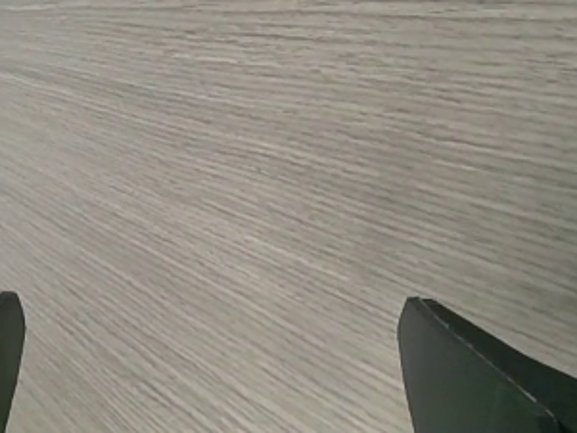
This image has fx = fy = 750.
Input: In the actual world, the point at <238, 426> is how far from the point at <230, 315>?
a: 0.072 m b: 0.036 m c: 0.018 m
Output: b
Input: For this image, determine the depth of the point at <367, 418>.
a: 0.095 m b: 0.201 m
Output: b
Input: what depth is the point at <238, 426> at
a: 0.242 m b: 0.407 m
Output: a
